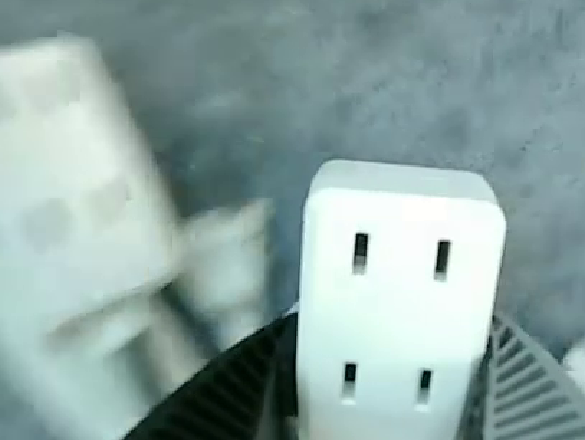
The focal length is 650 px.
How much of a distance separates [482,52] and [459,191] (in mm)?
44

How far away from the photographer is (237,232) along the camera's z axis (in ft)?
0.47

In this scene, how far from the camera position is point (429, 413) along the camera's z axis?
0.11 m

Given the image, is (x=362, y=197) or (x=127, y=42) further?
(x=127, y=42)

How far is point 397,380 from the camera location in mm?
112

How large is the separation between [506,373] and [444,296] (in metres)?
0.02

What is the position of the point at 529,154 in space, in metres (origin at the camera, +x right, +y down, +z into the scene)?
(0.051, -0.014, 0.135)

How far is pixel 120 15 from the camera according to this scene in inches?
5.40

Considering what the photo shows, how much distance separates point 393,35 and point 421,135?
0.071 ft

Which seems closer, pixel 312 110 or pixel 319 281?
pixel 319 281

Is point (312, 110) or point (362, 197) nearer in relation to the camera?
point (362, 197)

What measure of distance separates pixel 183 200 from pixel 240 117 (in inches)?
0.94

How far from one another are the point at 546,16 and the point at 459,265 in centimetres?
5.8

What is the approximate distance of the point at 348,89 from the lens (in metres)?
0.14

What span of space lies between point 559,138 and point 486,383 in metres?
0.06

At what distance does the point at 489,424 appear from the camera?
0.301 feet

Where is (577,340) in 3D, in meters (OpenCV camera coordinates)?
(0.066, 0.028, 0.144)

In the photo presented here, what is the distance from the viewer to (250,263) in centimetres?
14.5

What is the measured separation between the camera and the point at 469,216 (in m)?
0.10

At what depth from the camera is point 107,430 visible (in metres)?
0.14

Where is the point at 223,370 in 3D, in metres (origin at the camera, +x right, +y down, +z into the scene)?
(-0.011, 0.025, 0.109)
